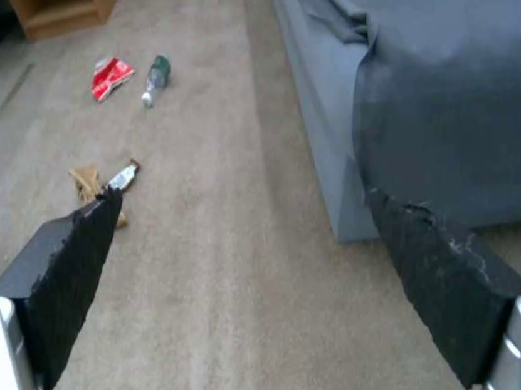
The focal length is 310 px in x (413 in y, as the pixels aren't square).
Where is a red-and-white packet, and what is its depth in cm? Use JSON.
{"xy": [111, 72], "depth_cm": 111.2}
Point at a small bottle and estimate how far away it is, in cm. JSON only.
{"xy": [157, 79], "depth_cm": 99.6}
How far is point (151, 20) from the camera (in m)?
1.40
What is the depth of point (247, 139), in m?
0.81
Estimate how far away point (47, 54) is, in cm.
140.5
